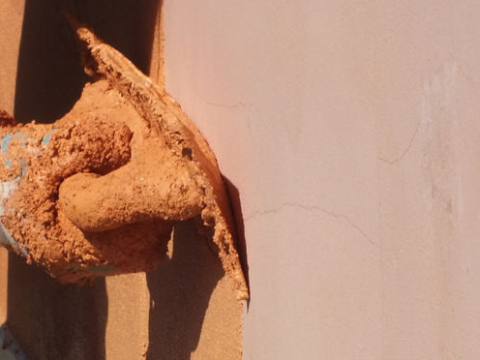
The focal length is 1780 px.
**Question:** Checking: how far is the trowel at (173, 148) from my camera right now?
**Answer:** About 1334 mm from the camera.

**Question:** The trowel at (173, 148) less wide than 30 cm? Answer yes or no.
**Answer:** Yes.

